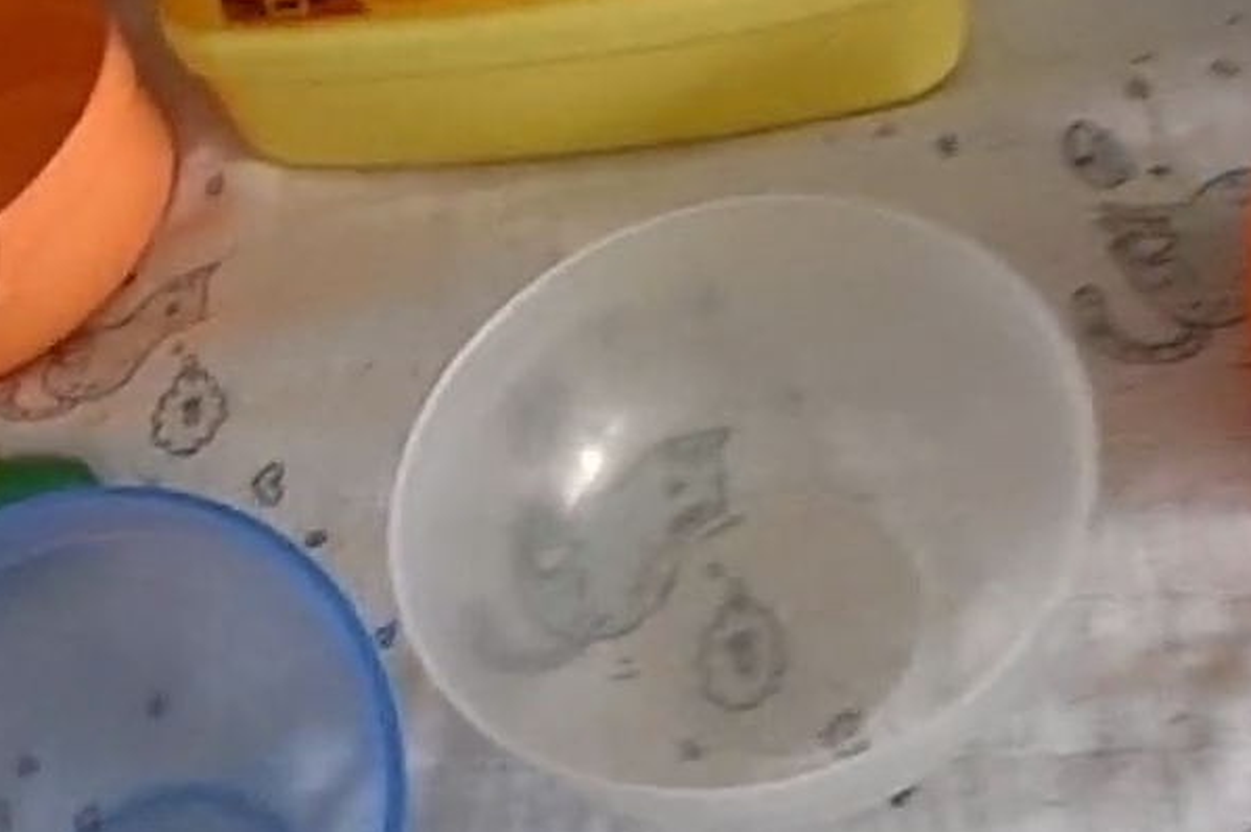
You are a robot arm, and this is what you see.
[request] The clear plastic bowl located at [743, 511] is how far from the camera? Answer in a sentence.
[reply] Along the camera's viewing axis, the clear plastic bowl located at [743, 511] is 23.2 cm out.
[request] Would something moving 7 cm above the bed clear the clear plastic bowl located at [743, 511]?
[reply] yes
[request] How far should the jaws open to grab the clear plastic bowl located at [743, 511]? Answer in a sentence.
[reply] To fit around the clear plastic bowl located at [743, 511], the fingers should spread 9.1 cm.
